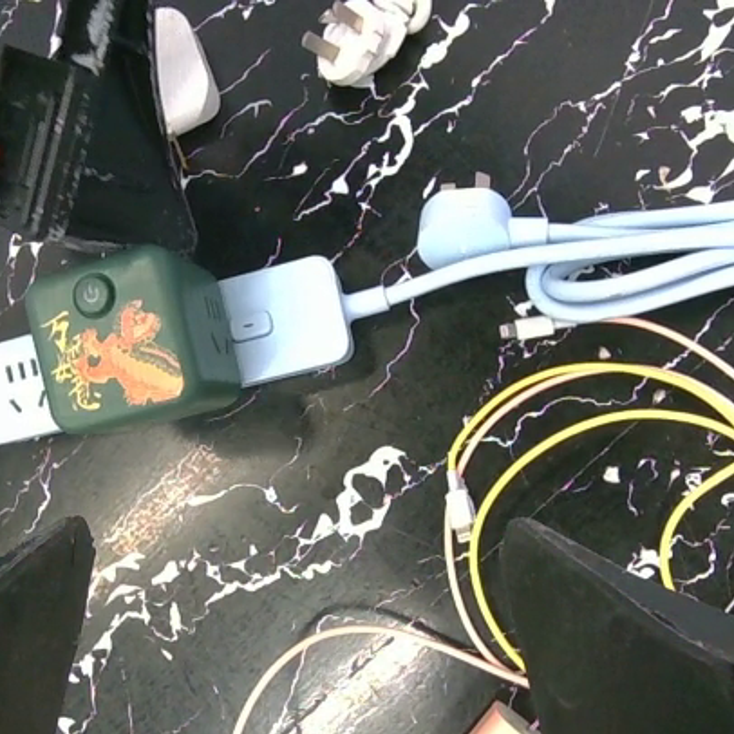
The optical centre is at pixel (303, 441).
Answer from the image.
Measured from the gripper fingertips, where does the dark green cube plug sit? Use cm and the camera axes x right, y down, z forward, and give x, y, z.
(-5.7, -5.8, 8.9)
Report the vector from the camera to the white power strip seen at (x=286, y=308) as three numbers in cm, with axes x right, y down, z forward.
(-0.7, -5.4, 28.7)
